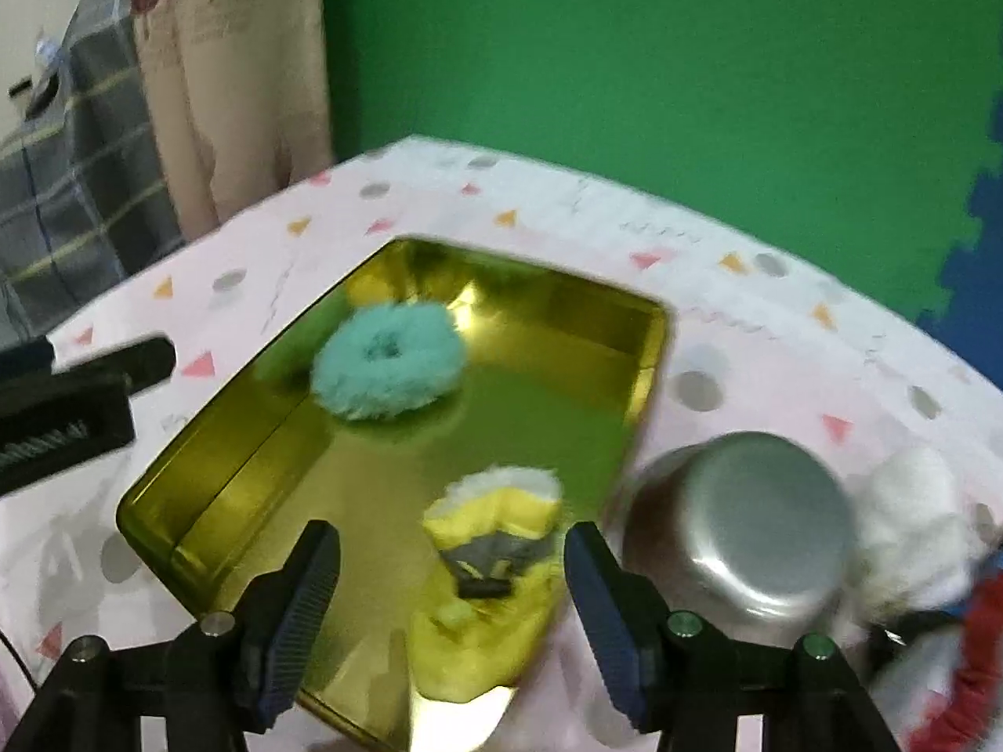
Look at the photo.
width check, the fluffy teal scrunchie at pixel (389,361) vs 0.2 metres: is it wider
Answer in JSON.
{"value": false}
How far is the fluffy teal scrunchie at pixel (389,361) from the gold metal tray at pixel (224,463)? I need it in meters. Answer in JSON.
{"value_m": 0.102}
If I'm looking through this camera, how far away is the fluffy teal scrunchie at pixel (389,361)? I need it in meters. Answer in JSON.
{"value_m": 0.251}
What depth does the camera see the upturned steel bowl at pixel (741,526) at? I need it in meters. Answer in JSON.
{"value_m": 0.154}
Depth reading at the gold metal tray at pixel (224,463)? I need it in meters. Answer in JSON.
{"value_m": 0.225}
